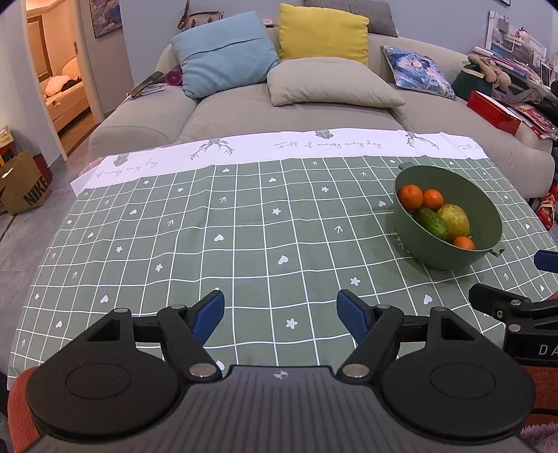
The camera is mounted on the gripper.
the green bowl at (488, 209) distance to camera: 0.332 m.
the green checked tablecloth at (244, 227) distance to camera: 0.415 m.
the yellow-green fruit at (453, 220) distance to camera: 0.337 m.
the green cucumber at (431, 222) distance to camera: 0.296 m.
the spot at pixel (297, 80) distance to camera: 0.750 m.
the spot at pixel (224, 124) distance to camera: 0.714 m.
